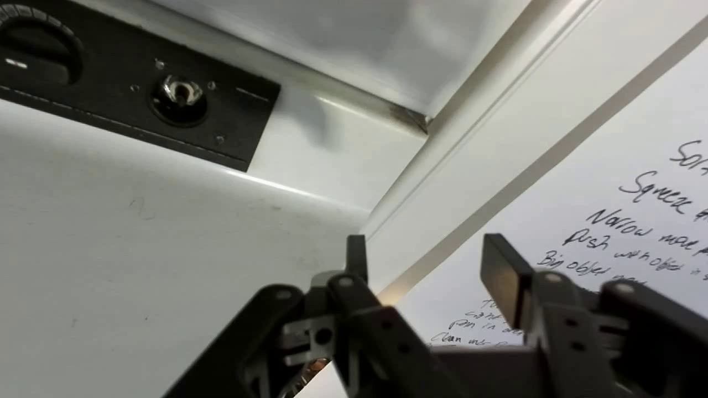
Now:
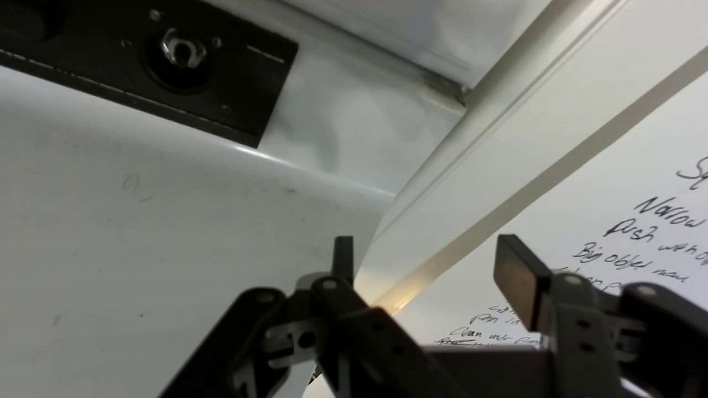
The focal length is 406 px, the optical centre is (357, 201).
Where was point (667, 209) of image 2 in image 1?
[616, 219]
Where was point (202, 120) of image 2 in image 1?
[198, 149]
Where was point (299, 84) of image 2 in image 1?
[282, 117]
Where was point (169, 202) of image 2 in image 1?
[170, 220]
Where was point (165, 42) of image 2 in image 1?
[167, 84]
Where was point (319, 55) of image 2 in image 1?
[298, 94]
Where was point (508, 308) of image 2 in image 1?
[483, 313]
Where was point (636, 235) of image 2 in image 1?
[592, 244]
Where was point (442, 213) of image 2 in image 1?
[416, 226]
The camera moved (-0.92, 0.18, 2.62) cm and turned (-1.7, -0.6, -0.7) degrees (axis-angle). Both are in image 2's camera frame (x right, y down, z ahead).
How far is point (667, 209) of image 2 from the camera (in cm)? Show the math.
In image 1: (616, 219)
Lens distortion: small
Corrected for the turn = (616, 219) rotated by (1.7, 0.6, 0.7) degrees = (622, 210)
Parallax in x = 622 - 667 = -45 px
Pixels from centre = 622 - 357 = 265 px
Depth = (focal length × move right - pixels from centre × move ahead) / parallax = (406 × (-0.92) - 265 × 2.62) / (-45) = (-373.52 - 694.3) / (-45) = -1067.82 / (-45) = 23.7 cm
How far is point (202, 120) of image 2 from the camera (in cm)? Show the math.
In image 1: (198, 149)
Lens distortion: small
Corrected for the turn = (198, 149) rotated by (1.7, 0.6, 0.7) degrees = (203, 135)
Parallax in y = 135 - 120 = 15 px
Pixels from centre = 135 - 201 = -66 px
Depth = (focal length × move down - pixels from centre × move ahead) / parallax = (406 × 0.18 - (-66) × 2.62) / 15 = (73.08 - (-172.92)) / 15 = 246 / 15 = 16.4 cm
